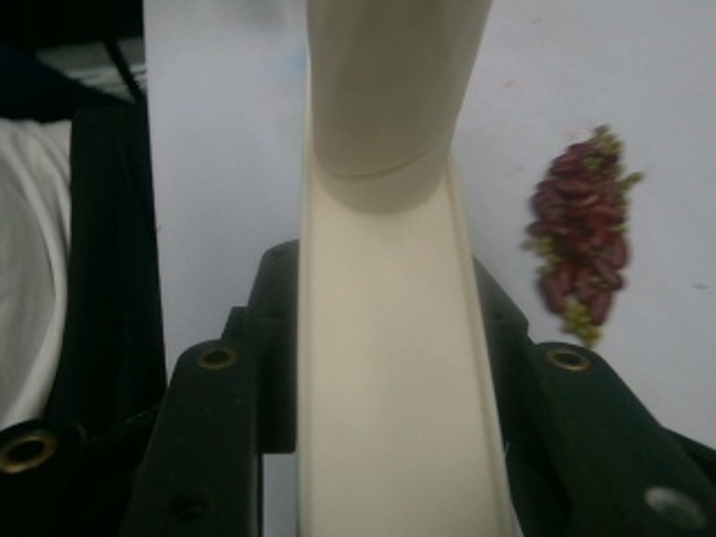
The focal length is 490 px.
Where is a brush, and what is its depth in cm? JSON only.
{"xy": [388, 370], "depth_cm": 7.5}
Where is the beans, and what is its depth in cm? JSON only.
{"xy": [580, 236], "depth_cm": 19.7}
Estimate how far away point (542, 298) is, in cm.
18.5
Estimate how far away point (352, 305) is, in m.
0.082
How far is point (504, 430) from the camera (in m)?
0.075
